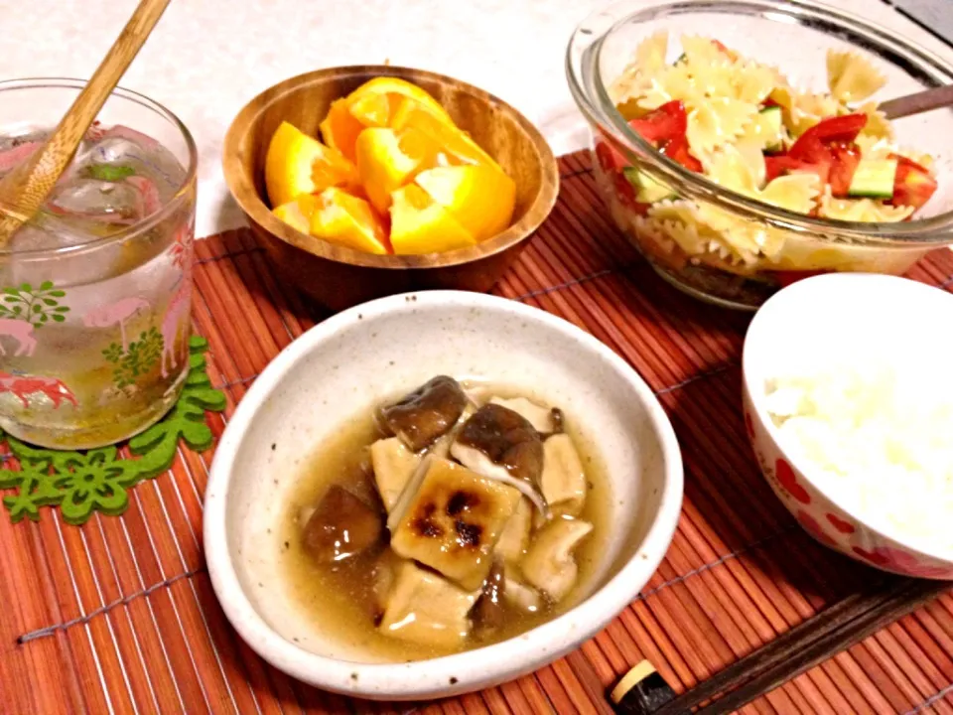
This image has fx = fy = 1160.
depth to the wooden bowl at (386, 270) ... 16 inches
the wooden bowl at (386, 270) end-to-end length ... 5 inches
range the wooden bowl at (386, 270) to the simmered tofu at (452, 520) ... 4 inches
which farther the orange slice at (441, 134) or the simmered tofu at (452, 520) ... The orange slice
